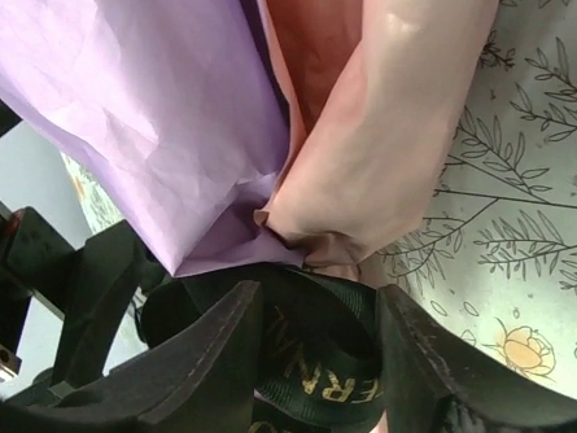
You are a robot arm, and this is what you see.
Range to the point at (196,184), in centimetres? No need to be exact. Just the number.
14
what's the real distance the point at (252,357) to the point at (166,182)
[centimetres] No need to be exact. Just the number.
5
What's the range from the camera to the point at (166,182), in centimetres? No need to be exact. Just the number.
14
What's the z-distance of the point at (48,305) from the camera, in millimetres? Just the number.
293
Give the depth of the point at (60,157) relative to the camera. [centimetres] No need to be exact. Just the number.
74
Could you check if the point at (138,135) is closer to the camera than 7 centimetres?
No
